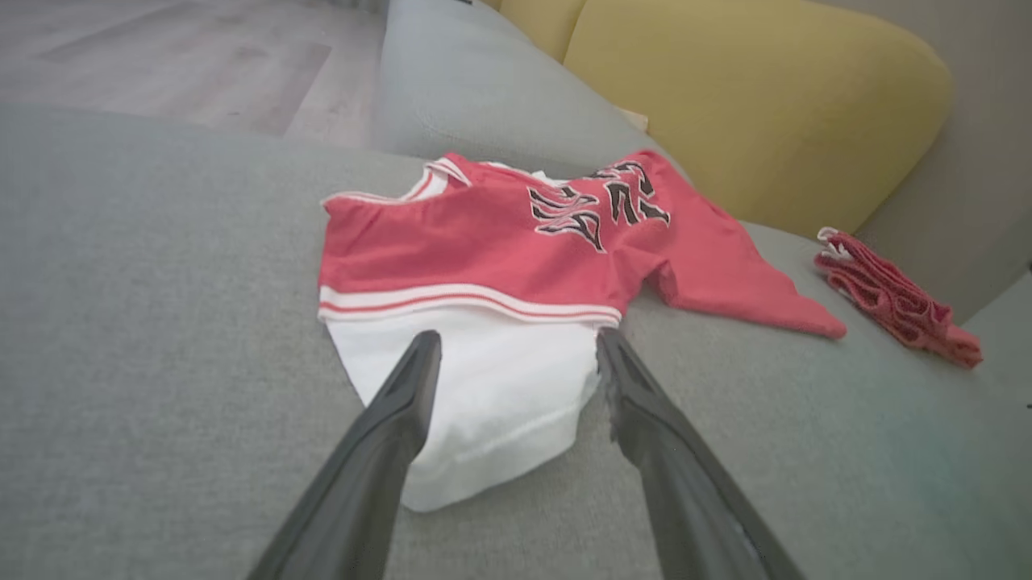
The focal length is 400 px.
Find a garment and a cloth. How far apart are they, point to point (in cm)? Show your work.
Garment: at (506, 258), depth ≈ 24.0 cm
Cloth: at (865, 276), depth ≈ 39.6 cm
Gap in the image plane ≈ 36.8 cm
Depth gap = 39.6 − 24.0 = 15.6 cm
Distance = √(gap in the image plane² + depth gap²) = √(36.8² + 15.6²) = 40.0 cm
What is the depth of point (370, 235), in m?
0.202
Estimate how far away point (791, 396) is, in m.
0.246
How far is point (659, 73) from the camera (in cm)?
94.2
